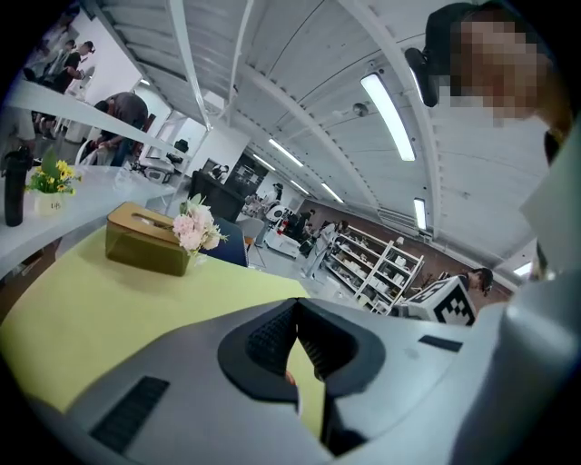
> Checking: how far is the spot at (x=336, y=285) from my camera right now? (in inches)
Looks like 104.8in.
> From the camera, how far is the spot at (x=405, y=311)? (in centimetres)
It's roughly 13.5cm from the lens.
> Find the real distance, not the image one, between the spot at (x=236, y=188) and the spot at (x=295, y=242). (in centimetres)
Just about 305.4cm.
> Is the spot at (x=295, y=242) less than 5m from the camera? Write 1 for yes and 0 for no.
1
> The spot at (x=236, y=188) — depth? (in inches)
It's roughly 188.4in from the lens.
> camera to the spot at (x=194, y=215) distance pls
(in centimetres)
Around 26.0cm.
